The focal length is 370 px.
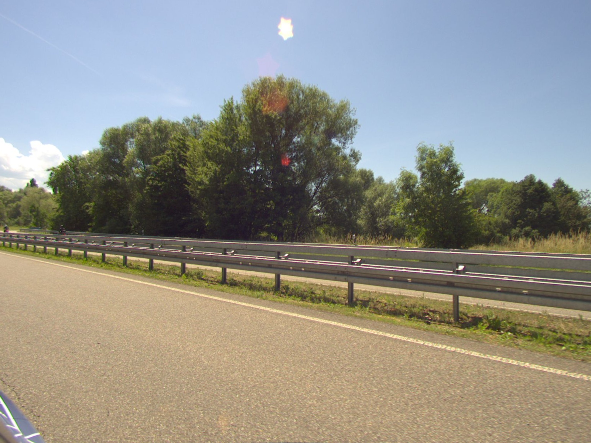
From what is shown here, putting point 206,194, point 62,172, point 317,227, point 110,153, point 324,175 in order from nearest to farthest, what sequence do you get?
point 206,194, point 324,175, point 317,227, point 110,153, point 62,172

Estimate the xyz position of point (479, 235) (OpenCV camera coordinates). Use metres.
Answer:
(10.33, 0.74, 20.67)

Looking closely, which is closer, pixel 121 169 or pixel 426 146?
pixel 426 146

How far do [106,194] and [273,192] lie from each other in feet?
96.3

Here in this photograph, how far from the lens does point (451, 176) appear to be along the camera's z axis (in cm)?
2009

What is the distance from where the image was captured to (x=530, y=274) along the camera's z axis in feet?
18.0

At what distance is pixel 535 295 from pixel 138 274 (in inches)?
401

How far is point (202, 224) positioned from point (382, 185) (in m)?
47.8

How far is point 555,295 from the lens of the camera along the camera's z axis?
15.7ft

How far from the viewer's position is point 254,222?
109 feet

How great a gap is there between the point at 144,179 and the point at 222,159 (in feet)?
45.5

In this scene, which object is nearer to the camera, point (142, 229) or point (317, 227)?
point (317, 227)

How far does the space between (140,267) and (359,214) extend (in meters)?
30.0

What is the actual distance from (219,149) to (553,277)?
3166 cm

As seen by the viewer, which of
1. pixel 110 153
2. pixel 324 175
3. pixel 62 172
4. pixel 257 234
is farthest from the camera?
pixel 62 172

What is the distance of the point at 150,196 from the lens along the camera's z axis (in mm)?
46631

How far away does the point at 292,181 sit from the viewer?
3495 cm

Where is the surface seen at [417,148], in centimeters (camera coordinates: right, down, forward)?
(686, -401, 2073)

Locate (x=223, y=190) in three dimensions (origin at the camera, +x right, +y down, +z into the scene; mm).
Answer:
(-6366, -2694, 32610)

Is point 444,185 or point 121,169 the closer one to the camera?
point 444,185

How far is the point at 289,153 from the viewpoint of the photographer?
34.2 m

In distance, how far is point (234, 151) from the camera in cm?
3626

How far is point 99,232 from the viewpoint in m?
50.7
